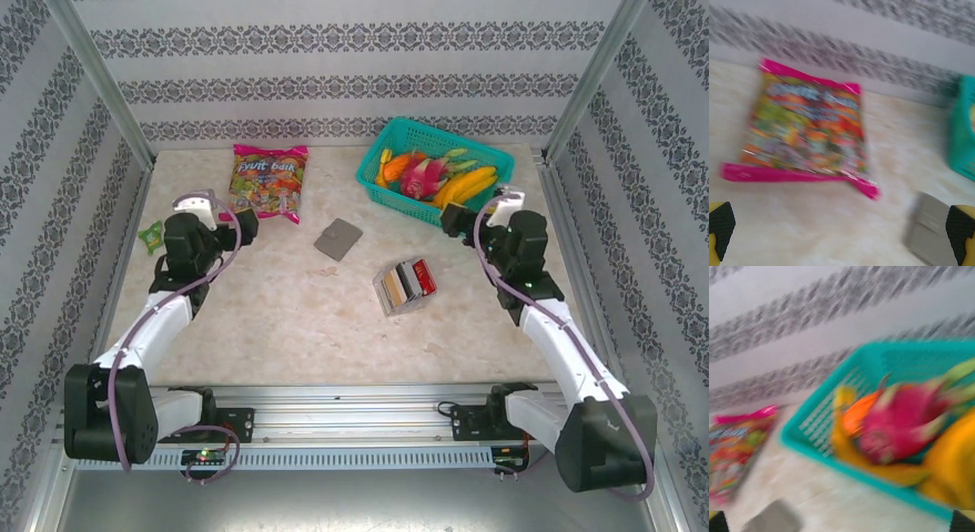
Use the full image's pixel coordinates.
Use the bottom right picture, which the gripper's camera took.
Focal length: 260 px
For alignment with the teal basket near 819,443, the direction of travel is left.
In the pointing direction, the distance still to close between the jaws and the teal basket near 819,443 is 31.6 cm.
